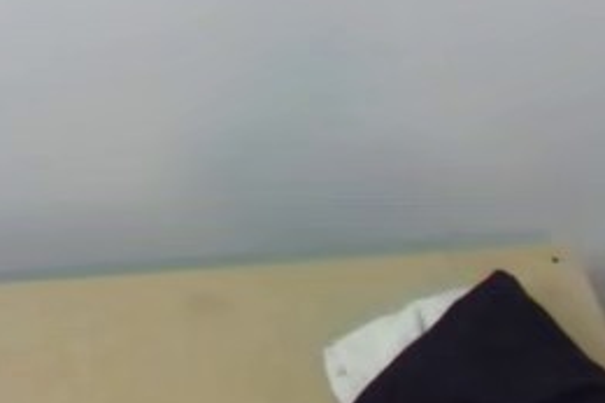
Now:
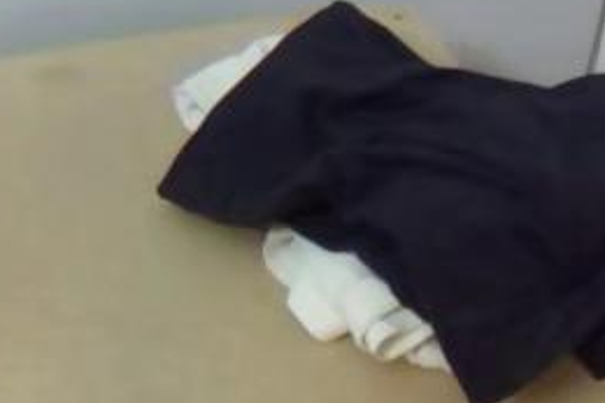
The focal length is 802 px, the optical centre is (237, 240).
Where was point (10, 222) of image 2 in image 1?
out of view
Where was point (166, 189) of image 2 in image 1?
out of view
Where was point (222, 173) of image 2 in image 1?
out of view
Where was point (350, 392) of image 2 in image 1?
out of view
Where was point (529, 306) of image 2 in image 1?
out of view
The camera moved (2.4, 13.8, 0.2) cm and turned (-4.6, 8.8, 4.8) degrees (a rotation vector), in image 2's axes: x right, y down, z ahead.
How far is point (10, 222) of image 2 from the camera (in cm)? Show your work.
Same point in image 1: out of view, so can't triangulate
Depth ≈ 50.5 cm
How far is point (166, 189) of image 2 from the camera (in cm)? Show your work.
Same point in image 1: out of view, so can't triangulate
Depth ≈ 48.8 cm
